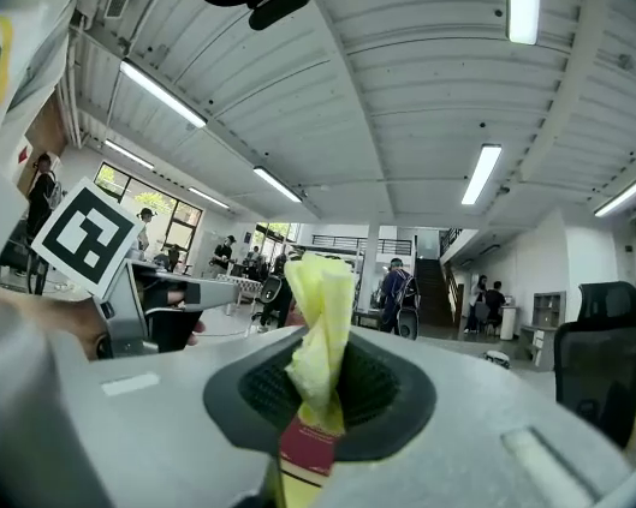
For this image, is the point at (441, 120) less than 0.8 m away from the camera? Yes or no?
No.
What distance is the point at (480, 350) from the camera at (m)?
Approx. 2.444 m.
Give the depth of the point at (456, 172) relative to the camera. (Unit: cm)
Approx. 197.4 cm.
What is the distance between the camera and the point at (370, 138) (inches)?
Approx. 65.8 in.
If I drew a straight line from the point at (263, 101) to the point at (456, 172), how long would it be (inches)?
Approx. 104.1 in.
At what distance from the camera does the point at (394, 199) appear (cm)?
Approx. 318.5 cm.
